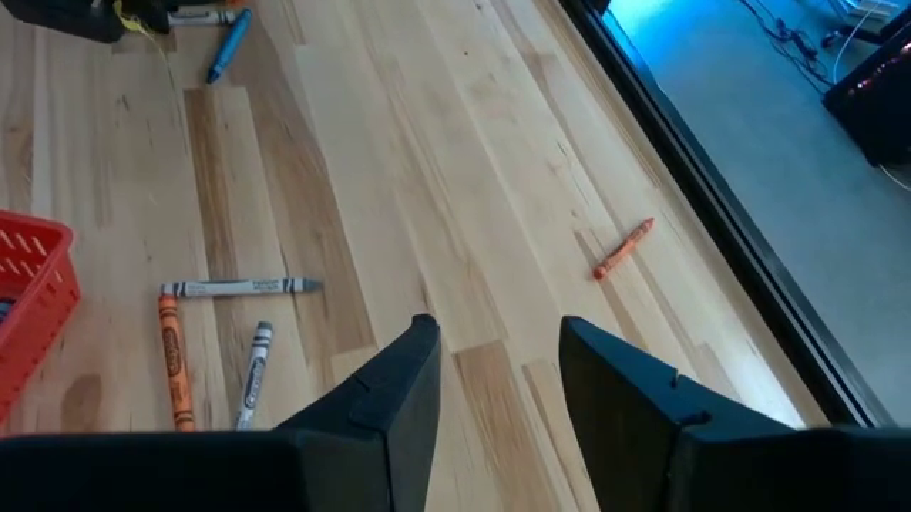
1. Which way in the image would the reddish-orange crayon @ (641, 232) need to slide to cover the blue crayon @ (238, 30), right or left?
left
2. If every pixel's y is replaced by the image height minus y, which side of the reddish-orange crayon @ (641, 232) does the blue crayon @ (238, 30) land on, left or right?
left
